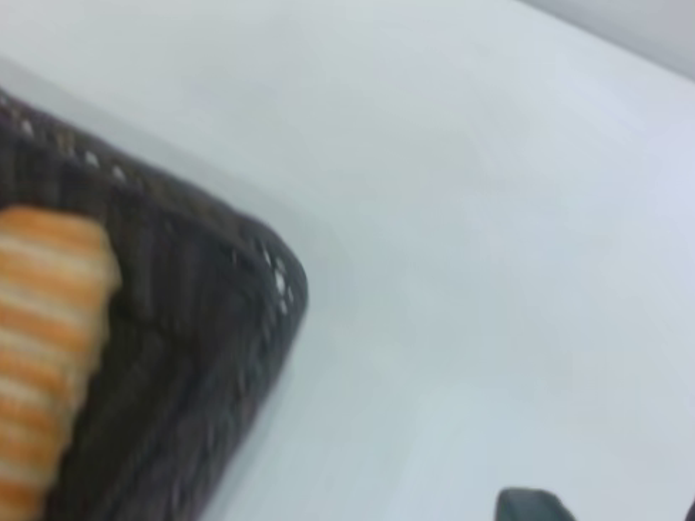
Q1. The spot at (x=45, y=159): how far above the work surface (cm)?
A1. 9.5 centimeters

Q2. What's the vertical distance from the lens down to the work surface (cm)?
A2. 39.1 centimeters

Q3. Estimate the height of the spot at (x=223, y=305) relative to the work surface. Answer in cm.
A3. 6.8 centimeters

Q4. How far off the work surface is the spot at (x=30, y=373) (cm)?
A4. 6.8 centimeters

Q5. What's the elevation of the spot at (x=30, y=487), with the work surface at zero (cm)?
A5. 4.9 centimeters

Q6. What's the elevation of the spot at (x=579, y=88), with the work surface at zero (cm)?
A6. 0.0 centimeters

